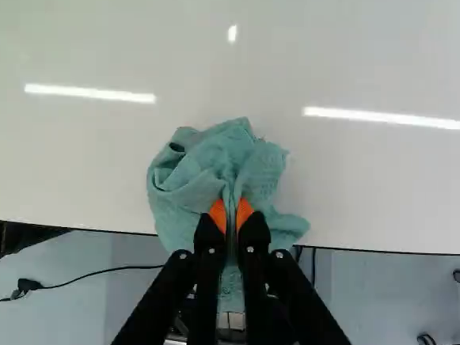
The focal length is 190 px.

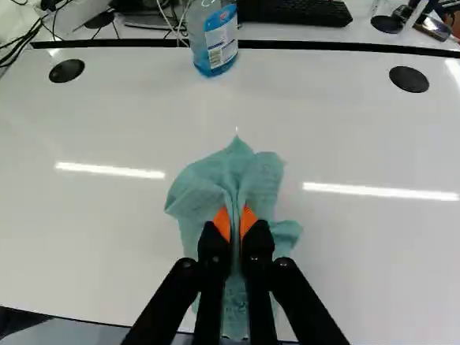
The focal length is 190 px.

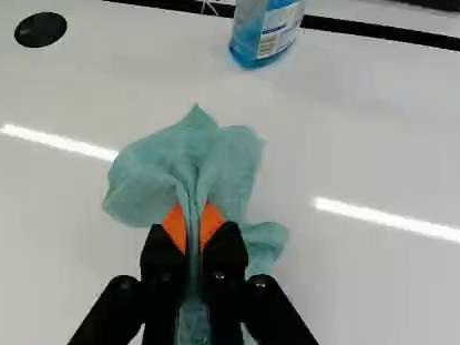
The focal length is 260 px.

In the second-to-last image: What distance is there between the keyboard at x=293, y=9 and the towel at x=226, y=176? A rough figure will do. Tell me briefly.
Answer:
It comes to 557 mm.
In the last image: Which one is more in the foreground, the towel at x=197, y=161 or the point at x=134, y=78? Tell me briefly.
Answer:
The towel at x=197, y=161 is the nearer one.
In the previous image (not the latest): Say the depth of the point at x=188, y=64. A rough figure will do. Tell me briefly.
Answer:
Close to 455 mm.
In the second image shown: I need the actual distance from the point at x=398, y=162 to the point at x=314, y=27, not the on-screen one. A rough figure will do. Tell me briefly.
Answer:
It comes to 415 mm.
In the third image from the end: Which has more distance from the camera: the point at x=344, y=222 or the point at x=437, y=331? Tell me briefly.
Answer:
I think the point at x=437, y=331.
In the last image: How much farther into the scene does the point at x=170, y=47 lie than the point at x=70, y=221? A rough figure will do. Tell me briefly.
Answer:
126 mm farther.
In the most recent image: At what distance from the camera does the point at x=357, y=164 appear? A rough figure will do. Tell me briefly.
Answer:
Depth: 353 mm.
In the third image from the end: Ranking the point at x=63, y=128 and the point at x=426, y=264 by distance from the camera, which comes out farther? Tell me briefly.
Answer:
The point at x=426, y=264 is further.
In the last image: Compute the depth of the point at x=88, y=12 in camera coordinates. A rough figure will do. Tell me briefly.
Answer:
I'd estimate 412 mm.
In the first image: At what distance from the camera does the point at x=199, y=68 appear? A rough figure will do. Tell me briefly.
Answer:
246 mm or so.
